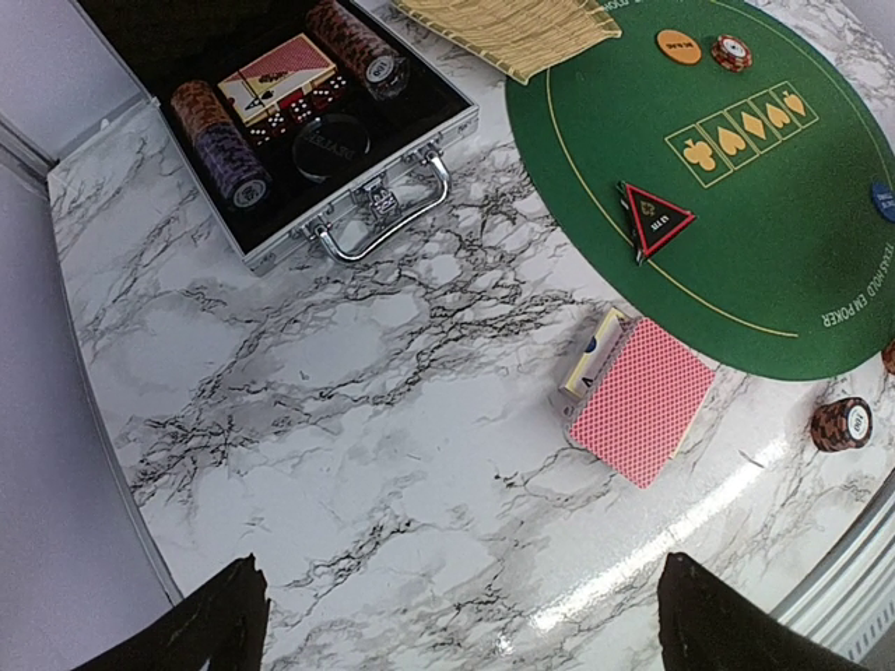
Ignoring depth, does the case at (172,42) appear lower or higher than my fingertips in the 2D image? higher
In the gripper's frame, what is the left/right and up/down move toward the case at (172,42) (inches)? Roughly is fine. 9 in to the left; 8 in up
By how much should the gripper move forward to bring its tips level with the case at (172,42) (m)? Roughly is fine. 0.30 m
